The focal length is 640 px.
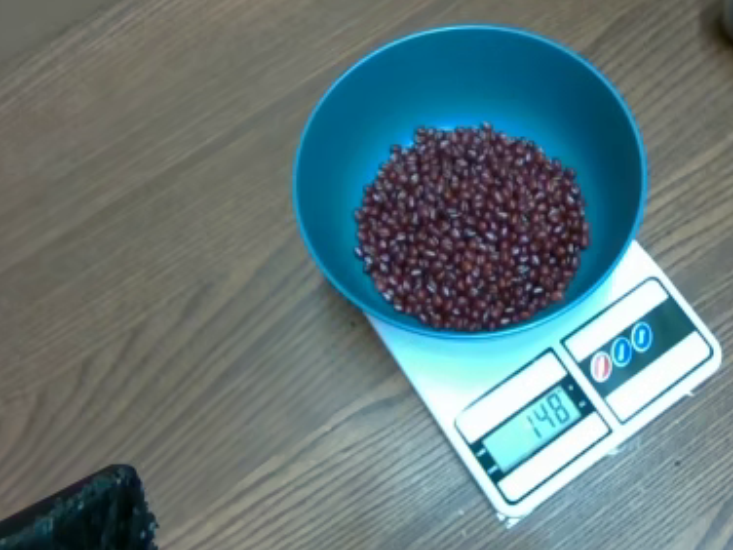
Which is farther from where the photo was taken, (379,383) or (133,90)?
(133,90)

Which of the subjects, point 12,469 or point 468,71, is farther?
point 12,469

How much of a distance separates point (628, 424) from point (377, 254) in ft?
0.535

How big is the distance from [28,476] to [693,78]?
0.485m

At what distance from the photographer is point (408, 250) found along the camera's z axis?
34.0 centimetres

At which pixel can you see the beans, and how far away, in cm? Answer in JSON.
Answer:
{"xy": [470, 223], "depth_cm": 33.4}

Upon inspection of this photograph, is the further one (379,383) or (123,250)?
(123,250)

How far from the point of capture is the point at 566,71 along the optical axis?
31.6cm

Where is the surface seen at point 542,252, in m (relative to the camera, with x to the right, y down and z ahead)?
(0.093, -0.012, 0.324)

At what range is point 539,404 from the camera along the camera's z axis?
0.332 meters

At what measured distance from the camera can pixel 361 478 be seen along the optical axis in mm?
354

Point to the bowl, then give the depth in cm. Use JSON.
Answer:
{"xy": [344, 102], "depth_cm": 33.3}

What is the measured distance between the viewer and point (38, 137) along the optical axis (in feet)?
1.598

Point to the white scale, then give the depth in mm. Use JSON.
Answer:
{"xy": [583, 404], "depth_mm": 328}

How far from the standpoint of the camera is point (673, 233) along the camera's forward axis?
0.369 meters

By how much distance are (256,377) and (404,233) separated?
0.127 m

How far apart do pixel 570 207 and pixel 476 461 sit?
145 mm

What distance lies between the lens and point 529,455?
12.81 inches

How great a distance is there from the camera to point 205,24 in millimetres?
500

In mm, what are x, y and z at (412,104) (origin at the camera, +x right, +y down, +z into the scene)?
(27, -96, 358)
